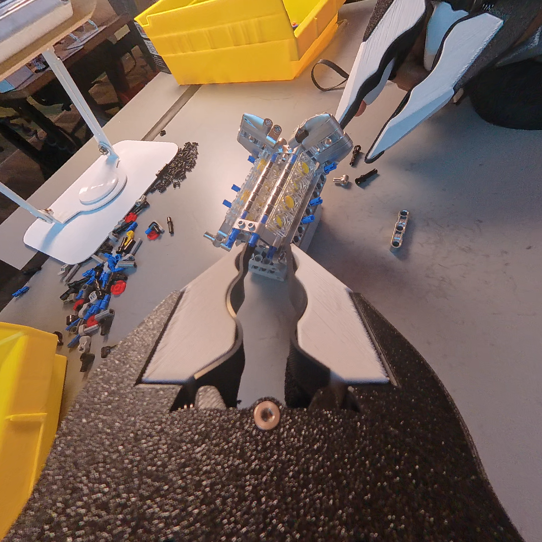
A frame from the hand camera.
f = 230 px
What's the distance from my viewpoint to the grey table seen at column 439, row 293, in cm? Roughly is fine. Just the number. 16
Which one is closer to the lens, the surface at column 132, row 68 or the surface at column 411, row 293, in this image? surface at column 411, row 293
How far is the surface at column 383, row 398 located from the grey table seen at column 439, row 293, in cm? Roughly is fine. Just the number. 14
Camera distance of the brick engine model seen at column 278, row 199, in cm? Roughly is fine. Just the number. 16
